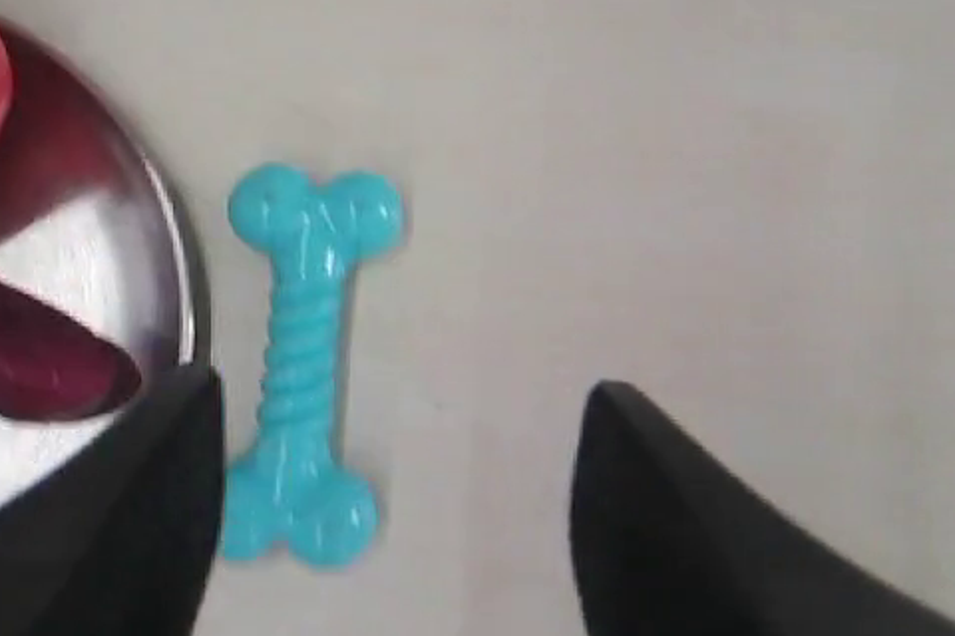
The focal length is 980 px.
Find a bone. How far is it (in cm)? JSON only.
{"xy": [303, 364], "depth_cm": 31.7}
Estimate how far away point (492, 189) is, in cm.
35.3
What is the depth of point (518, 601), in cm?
32.5
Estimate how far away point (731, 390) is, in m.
0.343
